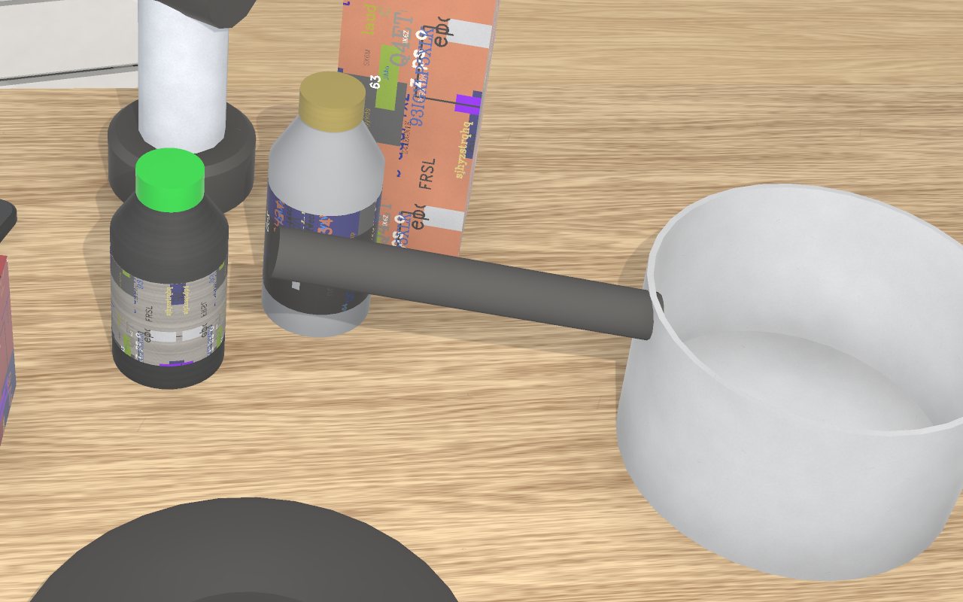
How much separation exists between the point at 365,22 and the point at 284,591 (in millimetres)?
271

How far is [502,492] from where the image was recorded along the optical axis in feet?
2.622

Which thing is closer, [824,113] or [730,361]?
[730,361]

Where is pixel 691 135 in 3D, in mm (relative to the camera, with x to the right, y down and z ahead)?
(124, -98, 1035)

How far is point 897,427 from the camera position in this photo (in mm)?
859

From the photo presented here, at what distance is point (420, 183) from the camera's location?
884 millimetres

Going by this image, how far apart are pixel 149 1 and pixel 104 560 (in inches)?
11.14

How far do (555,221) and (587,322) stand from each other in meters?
0.203

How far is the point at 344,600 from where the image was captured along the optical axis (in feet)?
2.401

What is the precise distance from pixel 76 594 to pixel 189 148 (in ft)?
0.907

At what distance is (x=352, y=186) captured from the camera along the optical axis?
0.807m

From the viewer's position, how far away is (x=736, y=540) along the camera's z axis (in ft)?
2.545

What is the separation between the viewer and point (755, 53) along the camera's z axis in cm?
244.0

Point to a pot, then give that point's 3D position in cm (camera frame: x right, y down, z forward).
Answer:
(773, 329), at (15.0, 1.5, 90.1)

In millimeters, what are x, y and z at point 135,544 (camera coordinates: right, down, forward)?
(-144, 101, 730)

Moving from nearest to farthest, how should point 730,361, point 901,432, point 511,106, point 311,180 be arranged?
point 901,432
point 311,180
point 730,361
point 511,106

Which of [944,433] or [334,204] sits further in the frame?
[334,204]

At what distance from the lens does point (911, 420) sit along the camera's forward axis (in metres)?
0.864
